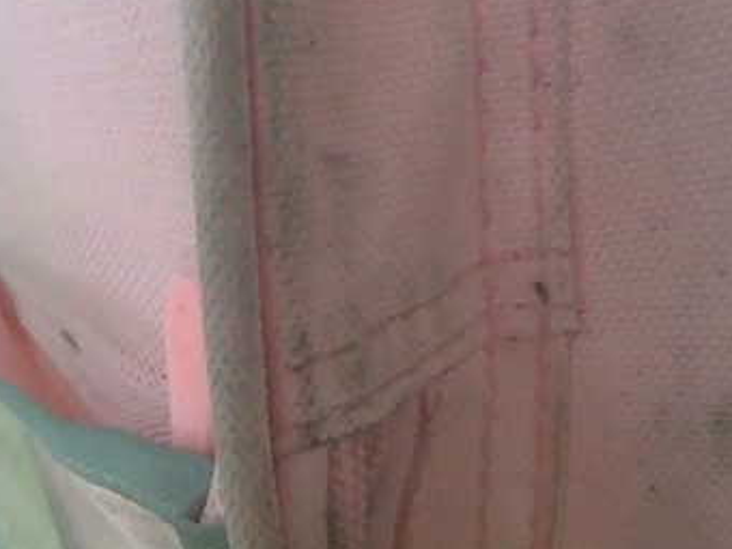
Input: If I'm looking through this camera, how far away is the point at (728, 190)?
(1) 9 centimetres
(2) 5 centimetres
(3) 16 centimetres
Output: 1
Input: Estimate the camera's range to the point at (623, 80).
(1) 18 centimetres
(2) 9 centimetres
Output: 2
Input: I want to know how far the point at (558, 334) is from the camera.
(1) 10 centimetres
(2) 15 centimetres
Output: 1
Input: Tell me the distance from the viewpoint to the point at (515, 59).
(1) 9 centimetres
(2) 4 centimetres
Output: 1
Input: How far back from the lens is the point at (610, 33)?
(1) 8 centimetres
(2) 5 centimetres
(3) 15 centimetres
Output: 1
Input: Determine whether the point at (535, 349) is positioned at a distance of less than 20 centimetres from the camera.
(1) Yes
(2) No
Output: 1
